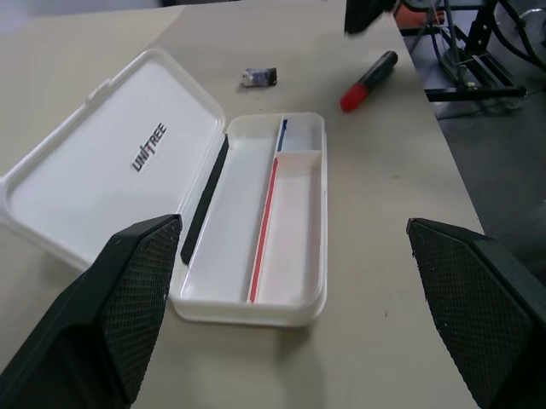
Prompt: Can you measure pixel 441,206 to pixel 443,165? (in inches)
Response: around 1.8 inches

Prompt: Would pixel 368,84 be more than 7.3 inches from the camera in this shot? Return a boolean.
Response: true

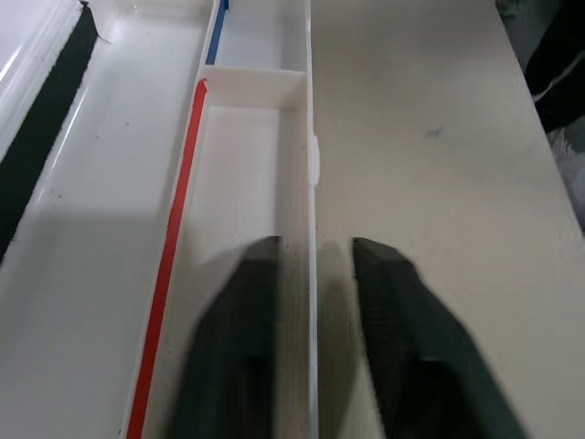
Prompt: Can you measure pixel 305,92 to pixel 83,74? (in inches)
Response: around 3.4 inches

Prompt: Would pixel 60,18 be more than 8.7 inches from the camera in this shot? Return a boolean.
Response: false

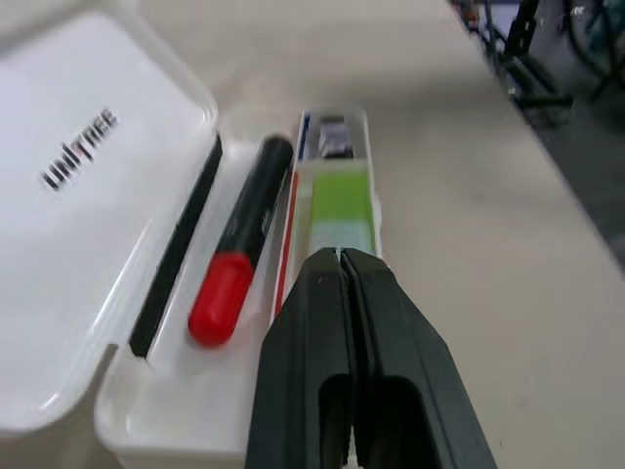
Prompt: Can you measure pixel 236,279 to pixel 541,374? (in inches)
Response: around 4.4 inches

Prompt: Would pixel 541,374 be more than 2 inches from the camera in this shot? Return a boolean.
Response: true

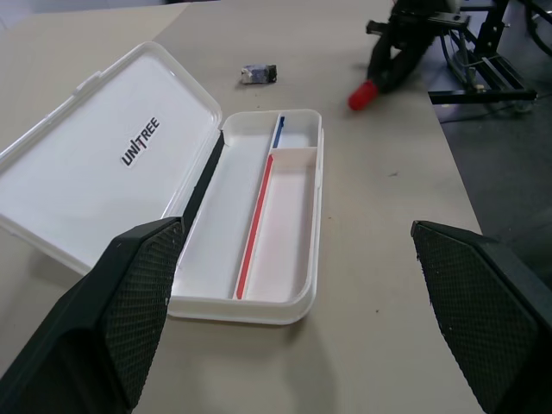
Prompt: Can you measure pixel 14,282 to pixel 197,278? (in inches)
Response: around 4.9 inches

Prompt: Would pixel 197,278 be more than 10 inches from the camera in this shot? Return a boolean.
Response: false

